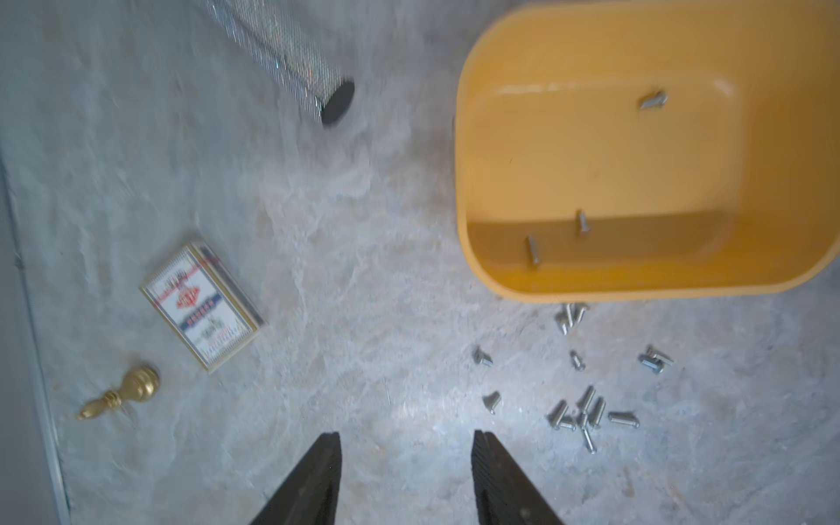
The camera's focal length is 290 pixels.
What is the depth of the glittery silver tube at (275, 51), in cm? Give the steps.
True span ≈ 3.6 cm
Opposite edges: (261, 66), (299, 28)
Apparent span = √((299 - 261)² + (66 - 28)²) = 54 px
Depth = focal length · true span / apparent span = 290 · 3.6 / 54 = 19.3 cm
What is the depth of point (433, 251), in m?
0.25
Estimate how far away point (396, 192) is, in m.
0.24
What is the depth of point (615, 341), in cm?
25.3
